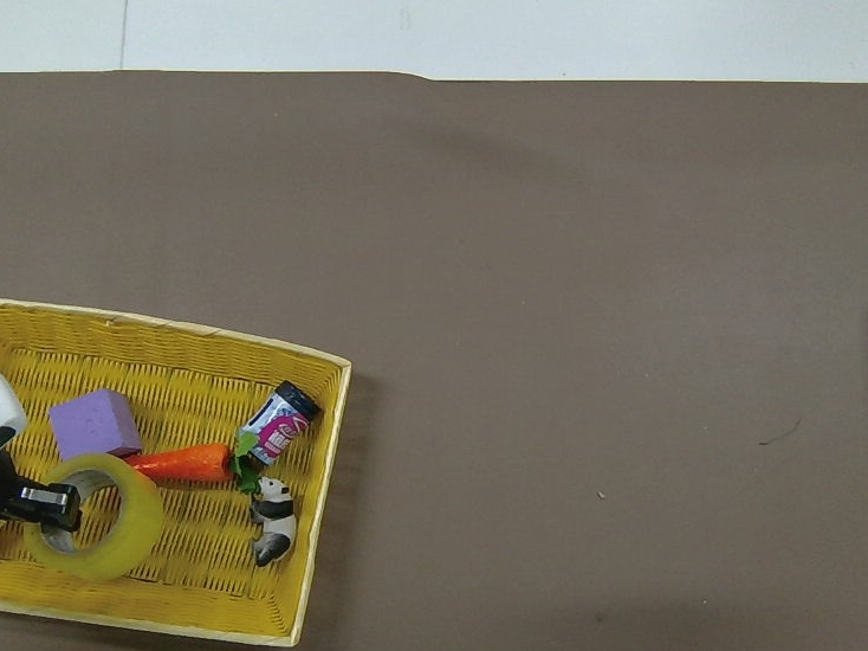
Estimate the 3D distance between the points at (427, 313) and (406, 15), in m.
0.354
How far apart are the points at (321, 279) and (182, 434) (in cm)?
22.3
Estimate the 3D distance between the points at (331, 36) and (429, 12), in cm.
11.8
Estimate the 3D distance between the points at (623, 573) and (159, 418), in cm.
51.9
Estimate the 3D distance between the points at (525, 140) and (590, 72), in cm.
11.7
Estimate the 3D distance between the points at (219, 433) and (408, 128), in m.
0.401
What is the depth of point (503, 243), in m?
0.903
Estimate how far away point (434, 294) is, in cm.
89.4
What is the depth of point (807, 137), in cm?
92.6
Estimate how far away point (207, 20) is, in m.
0.938
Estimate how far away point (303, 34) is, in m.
0.936
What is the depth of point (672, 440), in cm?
87.7
